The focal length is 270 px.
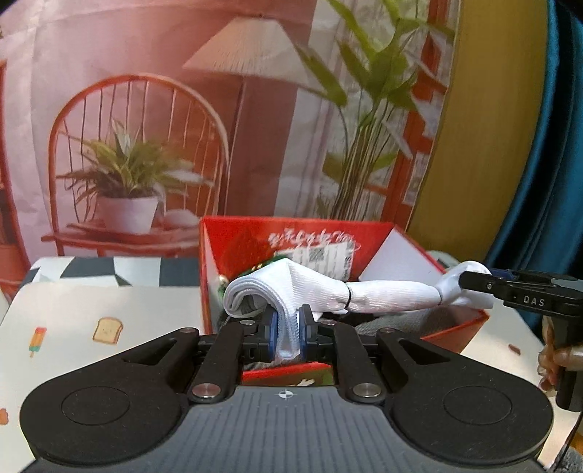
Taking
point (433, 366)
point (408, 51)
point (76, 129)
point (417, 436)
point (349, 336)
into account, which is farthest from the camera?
point (408, 51)

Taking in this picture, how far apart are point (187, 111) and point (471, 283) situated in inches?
19.90

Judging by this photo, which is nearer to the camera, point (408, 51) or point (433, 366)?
point (433, 366)

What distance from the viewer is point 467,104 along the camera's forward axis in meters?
0.514

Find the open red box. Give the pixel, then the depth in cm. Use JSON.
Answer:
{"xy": [456, 331], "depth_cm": 20.8}

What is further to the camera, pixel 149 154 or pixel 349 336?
pixel 149 154

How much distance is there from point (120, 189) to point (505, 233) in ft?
3.136

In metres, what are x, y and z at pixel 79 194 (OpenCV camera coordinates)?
(-0.438, -0.101, 0.439)

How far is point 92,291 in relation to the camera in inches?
12.92

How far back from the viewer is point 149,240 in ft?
1.788

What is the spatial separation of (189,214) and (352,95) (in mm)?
423

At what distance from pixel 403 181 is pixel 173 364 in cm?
67.9

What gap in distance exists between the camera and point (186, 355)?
0.245 ft

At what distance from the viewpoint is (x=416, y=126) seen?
0.558 meters

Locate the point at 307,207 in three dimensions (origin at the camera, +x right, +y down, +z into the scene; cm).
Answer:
(4.5, -7.8, 61.0)

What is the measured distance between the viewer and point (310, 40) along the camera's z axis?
1.352 feet

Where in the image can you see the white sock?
(382, 297)

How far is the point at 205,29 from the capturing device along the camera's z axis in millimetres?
354

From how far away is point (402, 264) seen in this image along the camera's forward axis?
0.377 m
